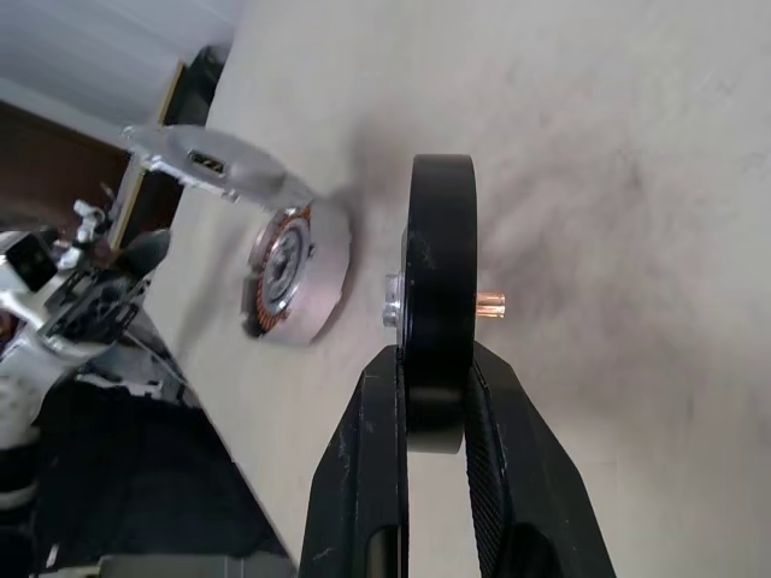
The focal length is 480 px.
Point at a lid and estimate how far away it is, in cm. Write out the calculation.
Position in the image: (201, 157)
Endpoints: (124, 129), (312, 197)
Span in the image = sqrt((312 - 124)^2 + (197 - 129)^2) = 200 px
Real span ≈ 9.5 cm
Distance = focal length * real span / span in the image = 480 * 9.5 / 200 = 22.8 cm
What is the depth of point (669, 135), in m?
0.14
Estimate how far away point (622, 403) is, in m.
0.13
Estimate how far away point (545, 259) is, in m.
0.16
